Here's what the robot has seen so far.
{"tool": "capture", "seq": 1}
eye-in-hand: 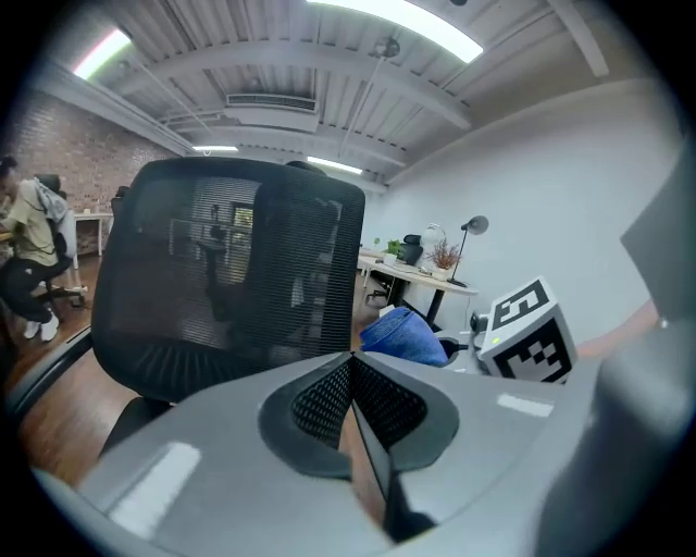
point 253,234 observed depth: 0.22 metres.
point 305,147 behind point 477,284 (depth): 2.00 metres.
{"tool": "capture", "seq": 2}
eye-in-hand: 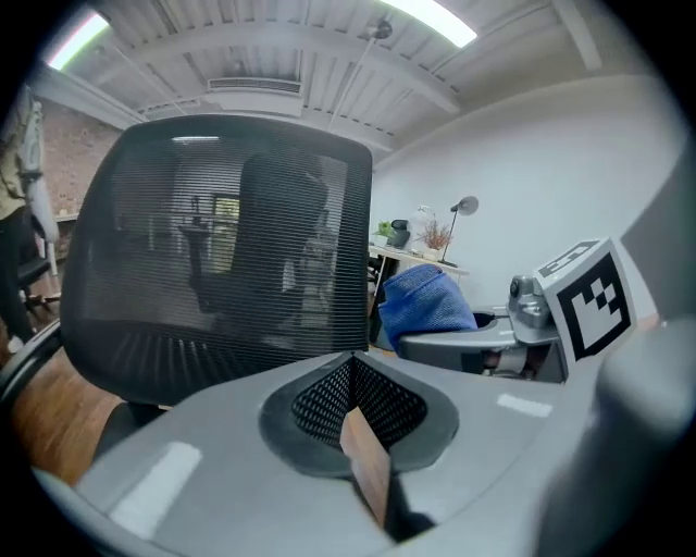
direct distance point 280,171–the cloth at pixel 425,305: 0.24 metres.
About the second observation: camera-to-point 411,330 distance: 0.14 metres.
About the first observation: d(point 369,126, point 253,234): 3.43 metres.
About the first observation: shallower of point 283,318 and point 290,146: Point 283,318.
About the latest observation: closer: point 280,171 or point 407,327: Point 407,327.
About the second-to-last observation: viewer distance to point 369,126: 2.39 metres.
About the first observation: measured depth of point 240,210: 0.22 metres.
